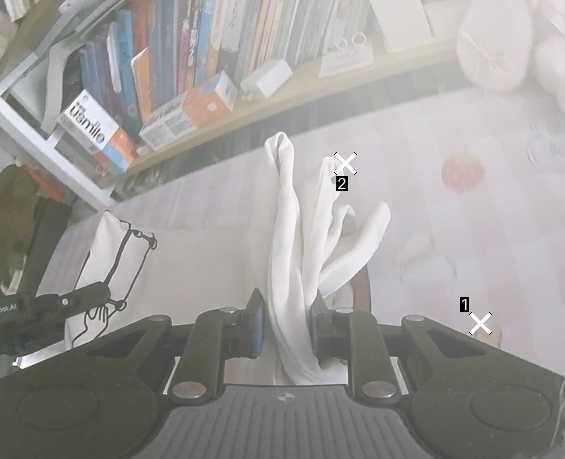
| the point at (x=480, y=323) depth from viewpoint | 0.164 m |
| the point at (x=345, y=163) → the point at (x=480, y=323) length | 0.187 m |
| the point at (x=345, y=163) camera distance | 0.294 m |
